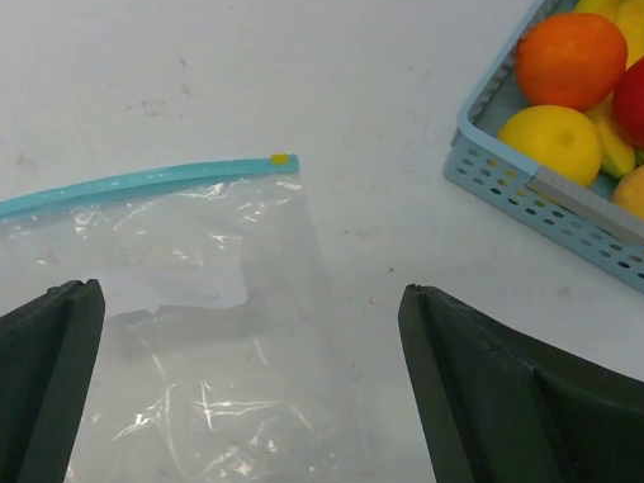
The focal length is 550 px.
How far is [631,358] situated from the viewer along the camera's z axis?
1.396 feet

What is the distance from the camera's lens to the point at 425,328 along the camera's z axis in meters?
0.133

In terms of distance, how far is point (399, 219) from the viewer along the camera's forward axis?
45.3cm

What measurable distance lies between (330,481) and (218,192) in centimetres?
23.4

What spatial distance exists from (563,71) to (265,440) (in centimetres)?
33.7

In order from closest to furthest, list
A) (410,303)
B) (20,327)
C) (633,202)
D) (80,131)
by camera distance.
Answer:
1. (20,327)
2. (410,303)
3. (633,202)
4. (80,131)

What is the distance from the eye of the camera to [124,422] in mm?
380

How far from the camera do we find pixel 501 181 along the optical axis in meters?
0.418

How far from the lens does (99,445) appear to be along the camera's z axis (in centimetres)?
37.3

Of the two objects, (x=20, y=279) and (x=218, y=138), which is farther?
(x=218, y=138)

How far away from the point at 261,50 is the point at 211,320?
260 mm

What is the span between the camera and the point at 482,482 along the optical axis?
4.01 inches

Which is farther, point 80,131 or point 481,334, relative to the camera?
point 80,131

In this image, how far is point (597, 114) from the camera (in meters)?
0.440

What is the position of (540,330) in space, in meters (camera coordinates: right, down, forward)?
(0.160, 0.065, 0.428)

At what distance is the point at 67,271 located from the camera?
0.417 m

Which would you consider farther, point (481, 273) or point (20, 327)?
point (481, 273)

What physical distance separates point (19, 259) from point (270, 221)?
0.205 meters

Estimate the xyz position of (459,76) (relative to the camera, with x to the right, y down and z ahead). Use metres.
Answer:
(0.123, -0.150, 0.510)

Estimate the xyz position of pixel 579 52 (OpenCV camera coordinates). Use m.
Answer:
(0.181, -0.134, 0.405)

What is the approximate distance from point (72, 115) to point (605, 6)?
451mm

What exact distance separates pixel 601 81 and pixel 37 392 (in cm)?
42.6

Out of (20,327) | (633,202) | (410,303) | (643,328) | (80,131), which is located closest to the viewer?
(20,327)
